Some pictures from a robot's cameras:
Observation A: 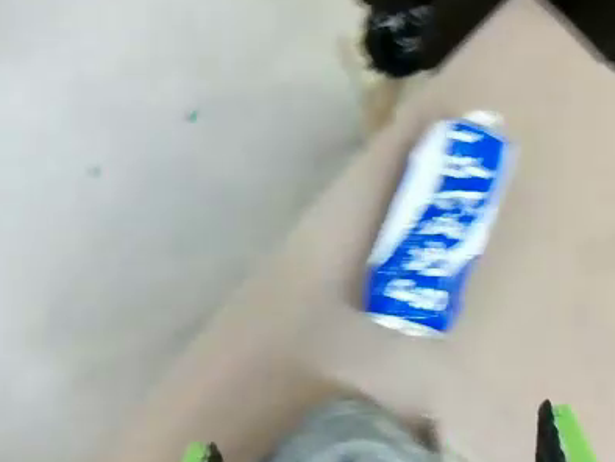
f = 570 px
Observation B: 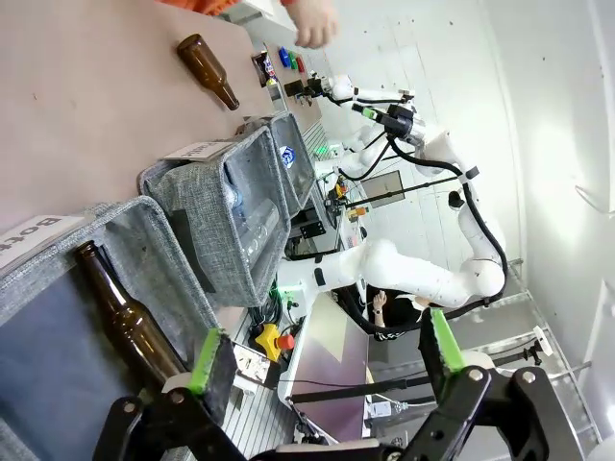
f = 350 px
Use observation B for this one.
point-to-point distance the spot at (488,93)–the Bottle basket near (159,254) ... 310.4cm
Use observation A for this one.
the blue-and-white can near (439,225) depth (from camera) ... 32.0cm
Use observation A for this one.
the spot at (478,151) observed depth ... 31.8cm
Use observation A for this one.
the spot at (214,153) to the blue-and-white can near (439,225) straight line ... 95.9cm
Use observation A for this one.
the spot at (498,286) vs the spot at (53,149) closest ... the spot at (498,286)
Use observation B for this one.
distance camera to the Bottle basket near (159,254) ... 36.5cm
